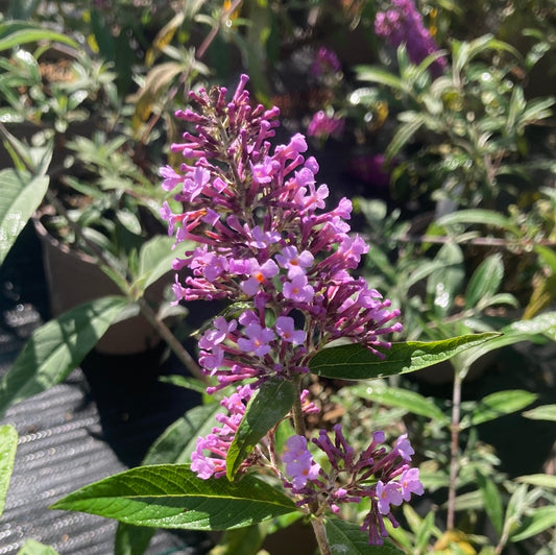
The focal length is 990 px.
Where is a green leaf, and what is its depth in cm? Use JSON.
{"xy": [178, 500], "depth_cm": 34.0}
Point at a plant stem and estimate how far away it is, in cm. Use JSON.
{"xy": [455, 450], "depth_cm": 50.4}
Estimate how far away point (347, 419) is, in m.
0.59
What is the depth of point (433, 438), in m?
0.58
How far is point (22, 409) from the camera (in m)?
0.66
